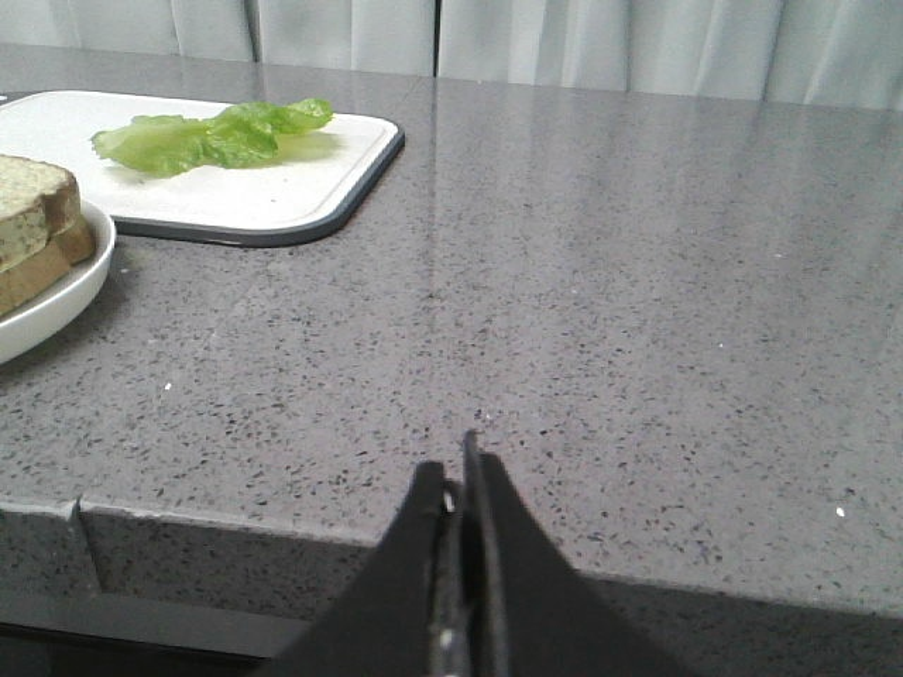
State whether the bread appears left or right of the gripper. left
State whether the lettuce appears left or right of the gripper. left
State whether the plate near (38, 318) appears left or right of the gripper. left
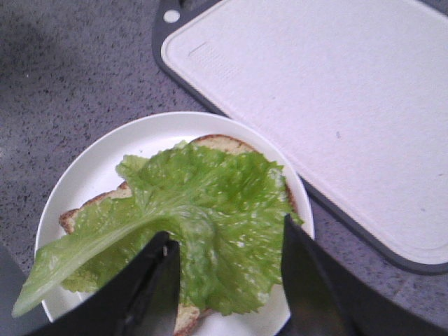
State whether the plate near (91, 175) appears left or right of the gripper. left
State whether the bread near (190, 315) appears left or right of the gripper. left
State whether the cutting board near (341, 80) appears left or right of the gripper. right
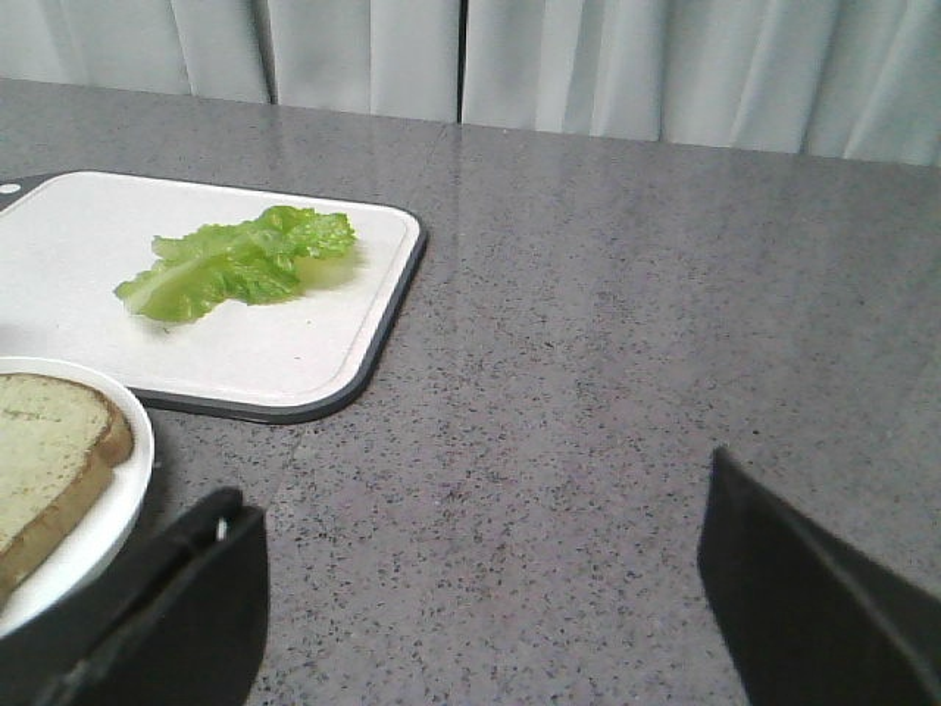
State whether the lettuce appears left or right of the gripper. left
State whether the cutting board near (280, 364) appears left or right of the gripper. left
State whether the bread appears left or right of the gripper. left
